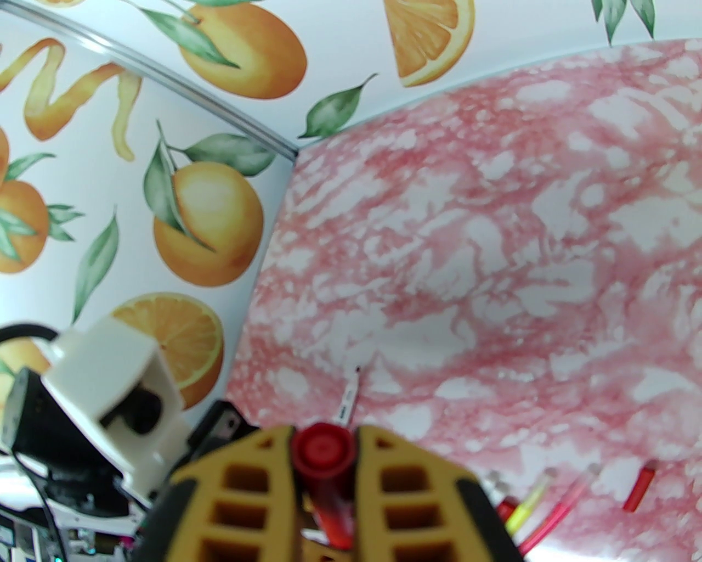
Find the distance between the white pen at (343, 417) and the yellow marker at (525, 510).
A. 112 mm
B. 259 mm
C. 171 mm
B
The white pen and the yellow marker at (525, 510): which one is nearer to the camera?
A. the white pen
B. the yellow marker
B
